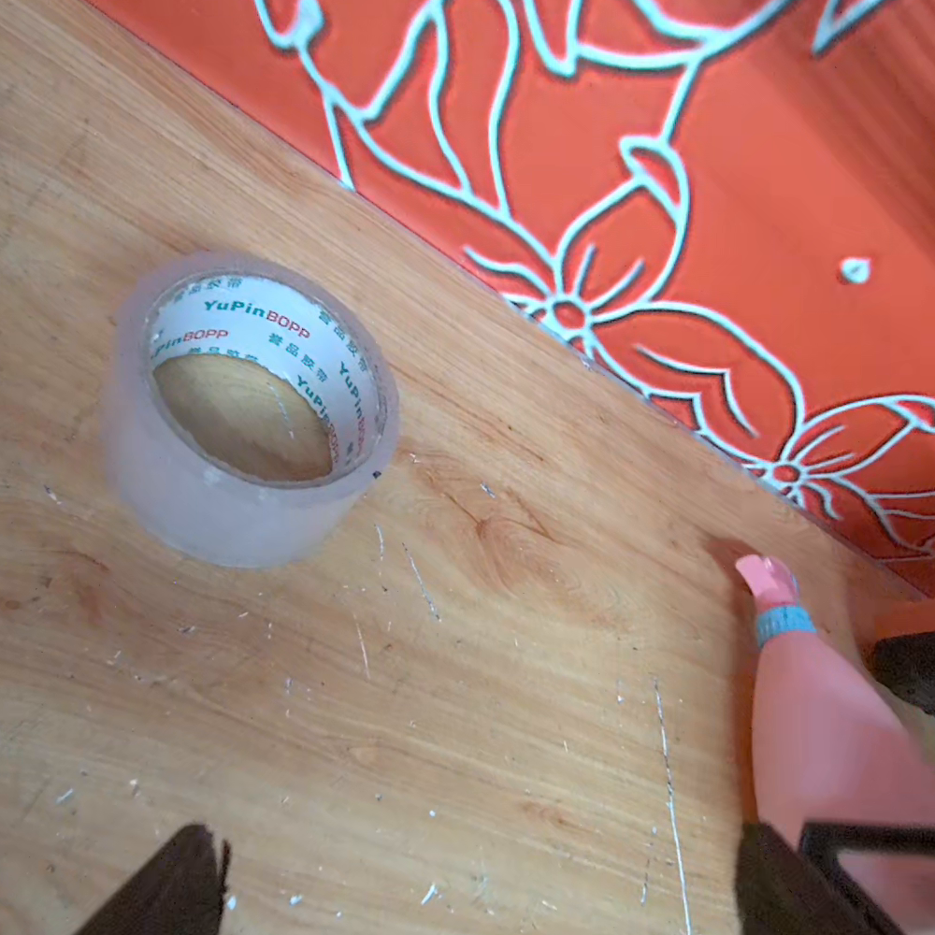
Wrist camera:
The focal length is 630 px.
From the hand's current position, the all-pink plastic spray nozzle at (768, 577) is to the right.
